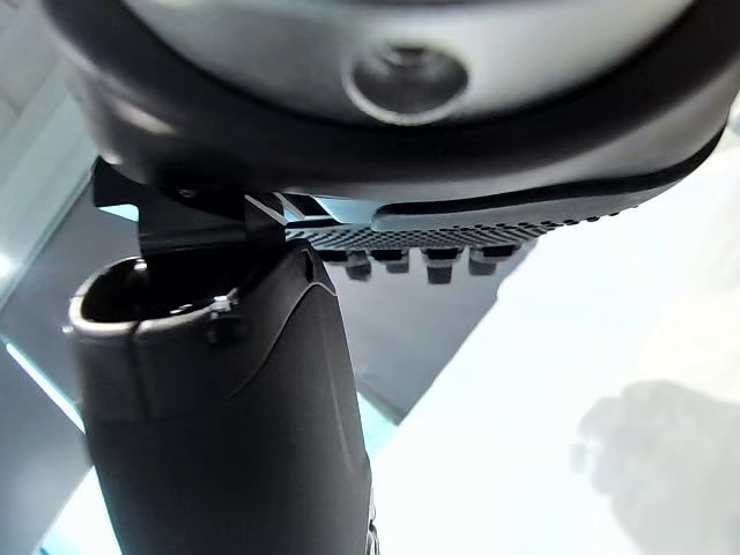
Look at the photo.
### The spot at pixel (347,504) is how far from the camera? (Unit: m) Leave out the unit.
0.077

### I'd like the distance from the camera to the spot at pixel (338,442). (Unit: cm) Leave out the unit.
7.5

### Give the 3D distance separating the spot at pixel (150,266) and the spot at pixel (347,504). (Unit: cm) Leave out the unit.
6.4

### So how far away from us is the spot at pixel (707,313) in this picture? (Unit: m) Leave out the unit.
0.235

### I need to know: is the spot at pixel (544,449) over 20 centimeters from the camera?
Yes

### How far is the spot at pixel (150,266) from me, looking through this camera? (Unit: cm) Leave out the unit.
6.1

